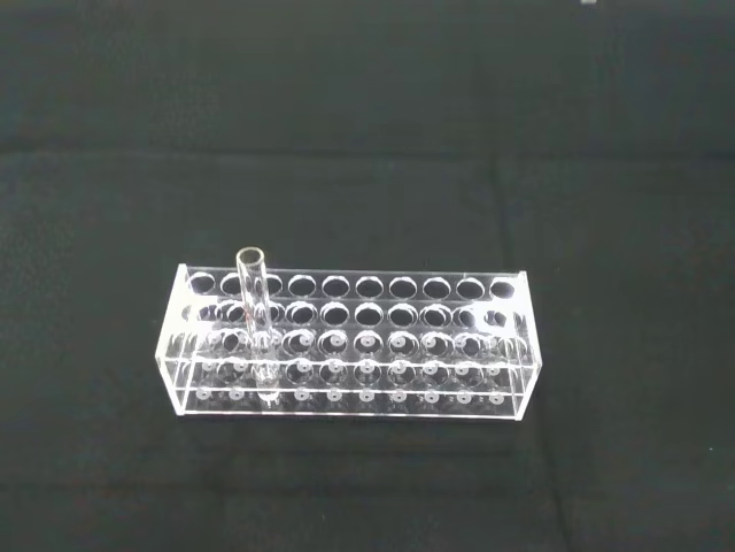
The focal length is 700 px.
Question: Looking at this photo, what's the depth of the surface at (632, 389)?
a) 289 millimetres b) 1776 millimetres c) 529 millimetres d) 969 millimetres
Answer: c

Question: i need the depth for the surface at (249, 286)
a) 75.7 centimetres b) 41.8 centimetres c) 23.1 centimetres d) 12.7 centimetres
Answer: b

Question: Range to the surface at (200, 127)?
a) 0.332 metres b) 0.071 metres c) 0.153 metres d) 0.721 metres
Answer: d

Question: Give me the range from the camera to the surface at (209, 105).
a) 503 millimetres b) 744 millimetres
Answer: b

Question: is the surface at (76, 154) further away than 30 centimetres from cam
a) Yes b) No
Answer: a

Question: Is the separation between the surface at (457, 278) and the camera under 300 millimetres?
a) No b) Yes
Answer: a

